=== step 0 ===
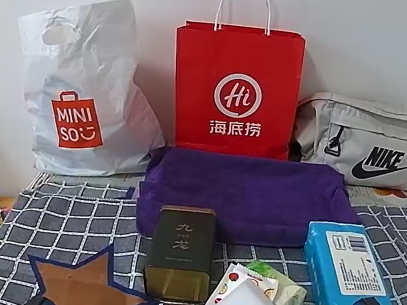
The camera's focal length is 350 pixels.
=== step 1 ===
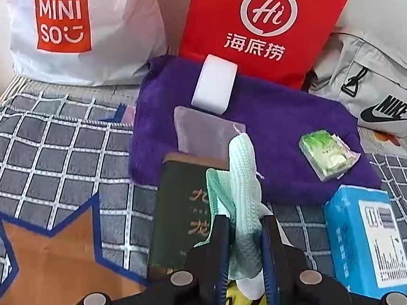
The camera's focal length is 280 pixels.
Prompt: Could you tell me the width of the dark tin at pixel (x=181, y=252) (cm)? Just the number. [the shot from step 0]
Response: 8.0

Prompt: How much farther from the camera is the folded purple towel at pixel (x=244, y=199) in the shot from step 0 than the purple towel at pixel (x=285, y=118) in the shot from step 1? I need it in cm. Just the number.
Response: 13.4

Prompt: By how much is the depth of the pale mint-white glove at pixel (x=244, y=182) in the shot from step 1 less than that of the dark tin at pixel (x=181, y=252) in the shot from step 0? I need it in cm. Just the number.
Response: 29.3

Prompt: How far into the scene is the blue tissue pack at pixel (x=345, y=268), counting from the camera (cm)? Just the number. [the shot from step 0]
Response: 41.3

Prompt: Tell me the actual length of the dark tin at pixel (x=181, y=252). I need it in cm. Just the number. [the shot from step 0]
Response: 12.9

